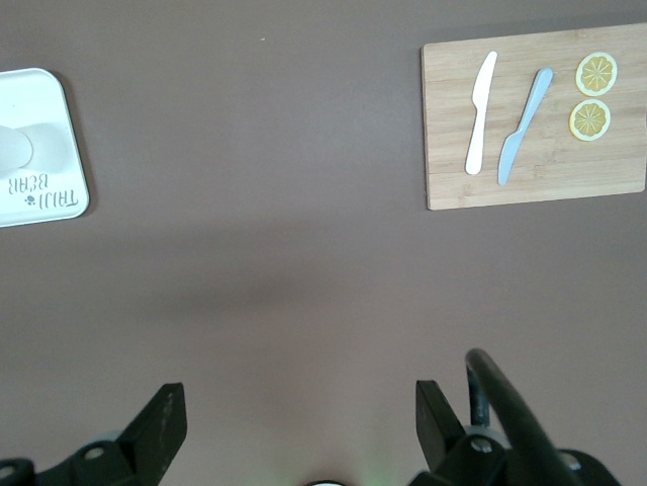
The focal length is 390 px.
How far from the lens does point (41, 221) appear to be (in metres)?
0.61

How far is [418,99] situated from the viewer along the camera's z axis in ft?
1.91

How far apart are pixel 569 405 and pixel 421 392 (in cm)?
70.4

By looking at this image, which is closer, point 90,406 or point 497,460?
point 497,460

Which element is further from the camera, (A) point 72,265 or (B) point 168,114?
(A) point 72,265

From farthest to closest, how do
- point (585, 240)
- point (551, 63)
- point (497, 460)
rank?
point (585, 240), point (551, 63), point (497, 460)

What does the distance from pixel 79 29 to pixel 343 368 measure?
2.156 ft

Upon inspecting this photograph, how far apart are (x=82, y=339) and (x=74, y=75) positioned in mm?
421

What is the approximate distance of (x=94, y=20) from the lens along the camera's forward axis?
22.05 inches

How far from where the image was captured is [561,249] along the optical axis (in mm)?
624

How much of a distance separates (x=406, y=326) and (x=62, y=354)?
586 millimetres

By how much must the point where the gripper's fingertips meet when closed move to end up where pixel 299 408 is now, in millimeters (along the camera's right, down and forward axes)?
(-35, 225, 515)

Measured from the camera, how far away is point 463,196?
0.60 metres

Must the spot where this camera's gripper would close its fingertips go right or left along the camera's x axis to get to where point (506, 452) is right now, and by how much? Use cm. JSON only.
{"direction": "right", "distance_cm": 5.7}

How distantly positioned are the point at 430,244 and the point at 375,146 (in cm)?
17.7

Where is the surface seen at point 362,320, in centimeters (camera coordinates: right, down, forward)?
(6.0, 12.5, 64.8)

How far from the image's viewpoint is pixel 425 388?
13.8 centimetres

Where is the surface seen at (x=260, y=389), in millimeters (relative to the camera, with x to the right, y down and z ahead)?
(-113, 249, 672)

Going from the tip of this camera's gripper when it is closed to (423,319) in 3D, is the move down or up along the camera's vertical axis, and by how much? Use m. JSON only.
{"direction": "down", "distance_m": 0.064}

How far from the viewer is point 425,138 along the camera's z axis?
1.935ft

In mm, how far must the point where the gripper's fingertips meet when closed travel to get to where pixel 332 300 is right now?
479

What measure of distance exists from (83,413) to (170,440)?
0.70 meters

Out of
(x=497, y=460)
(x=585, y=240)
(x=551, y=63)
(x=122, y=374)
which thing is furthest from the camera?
(x=122, y=374)

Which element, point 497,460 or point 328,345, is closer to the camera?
point 497,460

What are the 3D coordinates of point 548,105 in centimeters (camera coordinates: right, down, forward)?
(32.7, -20.4, 57.0)

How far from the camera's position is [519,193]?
59.7 centimetres

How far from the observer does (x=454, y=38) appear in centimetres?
56.5
